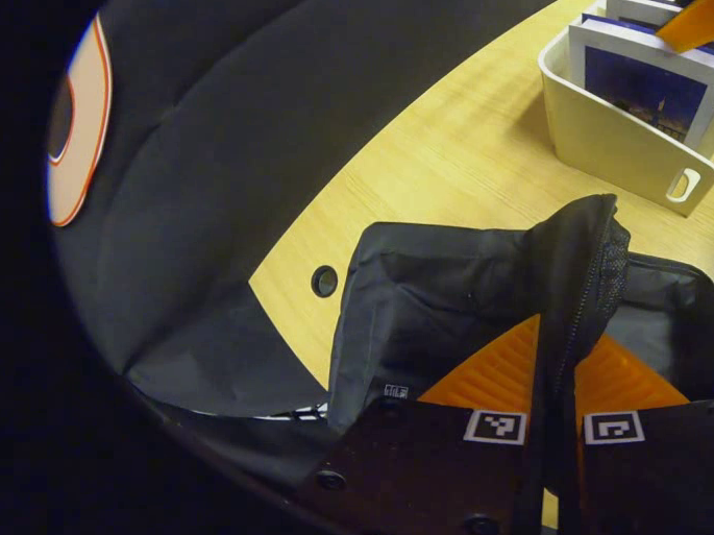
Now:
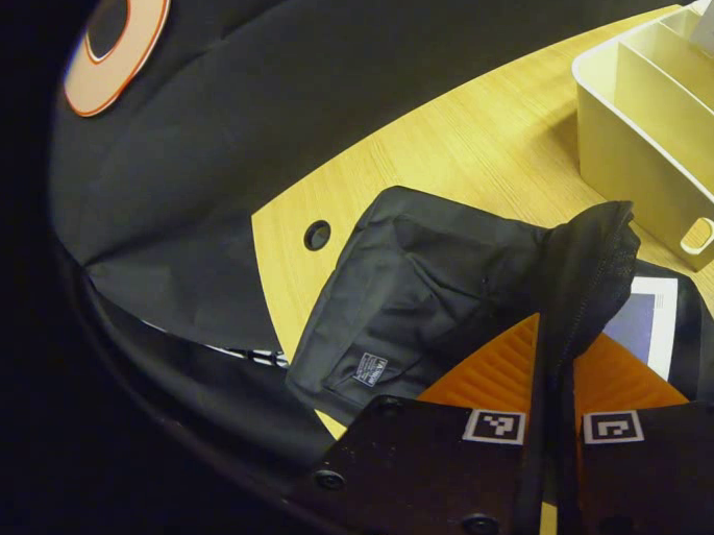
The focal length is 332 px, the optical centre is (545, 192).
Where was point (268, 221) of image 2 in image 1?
[267, 281]
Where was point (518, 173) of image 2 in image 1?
[498, 169]
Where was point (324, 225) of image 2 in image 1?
[327, 270]
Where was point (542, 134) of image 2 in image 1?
[510, 128]
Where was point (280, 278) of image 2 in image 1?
[303, 332]
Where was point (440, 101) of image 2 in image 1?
[400, 119]
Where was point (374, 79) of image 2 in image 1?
[335, 112]
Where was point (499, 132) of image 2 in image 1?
[469, 136]
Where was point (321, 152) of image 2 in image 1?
[300, 196]
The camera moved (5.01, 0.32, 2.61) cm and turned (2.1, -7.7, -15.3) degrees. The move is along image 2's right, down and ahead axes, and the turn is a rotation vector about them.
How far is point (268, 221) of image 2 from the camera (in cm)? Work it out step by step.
In image 1: (267, 281)
Lens distortion: too large to triangulate
Depth by eye ≈ 47.0 cm
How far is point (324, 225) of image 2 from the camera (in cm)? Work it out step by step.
In image 1: (327, 270)
Lens distortion: too large to triangulate
Depth by eye ≈ 46.3 cm
